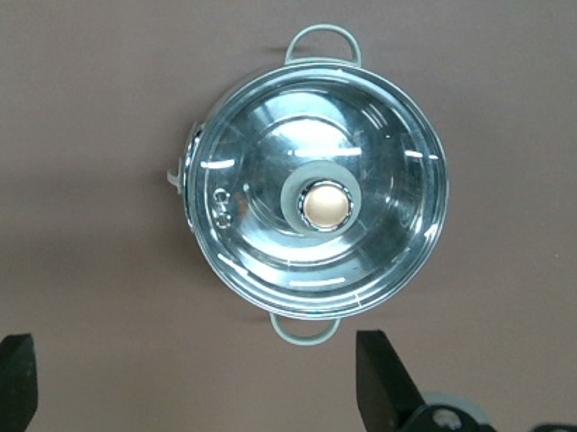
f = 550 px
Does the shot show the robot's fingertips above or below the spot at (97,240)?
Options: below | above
below
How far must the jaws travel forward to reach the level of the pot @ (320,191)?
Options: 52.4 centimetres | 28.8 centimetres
28.8 centimetres
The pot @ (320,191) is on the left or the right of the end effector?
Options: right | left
right
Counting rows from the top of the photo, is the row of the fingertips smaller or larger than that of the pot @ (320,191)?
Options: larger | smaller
larger
